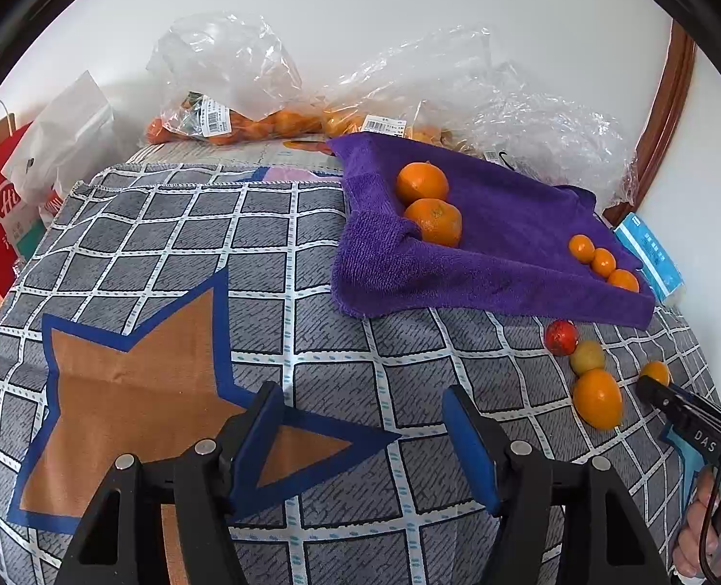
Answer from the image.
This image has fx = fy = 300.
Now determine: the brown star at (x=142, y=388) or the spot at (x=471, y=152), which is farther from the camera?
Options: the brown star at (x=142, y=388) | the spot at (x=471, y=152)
the spot at (x=471, y=152)
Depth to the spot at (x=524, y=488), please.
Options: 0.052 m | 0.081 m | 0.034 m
0.052 m
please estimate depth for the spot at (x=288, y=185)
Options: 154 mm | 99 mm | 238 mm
238 mm
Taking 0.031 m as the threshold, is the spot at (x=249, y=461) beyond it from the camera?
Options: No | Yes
Yes
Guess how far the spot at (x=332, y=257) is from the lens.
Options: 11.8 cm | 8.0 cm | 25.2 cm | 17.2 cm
17.2 cm
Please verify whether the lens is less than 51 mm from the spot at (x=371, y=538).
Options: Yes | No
No
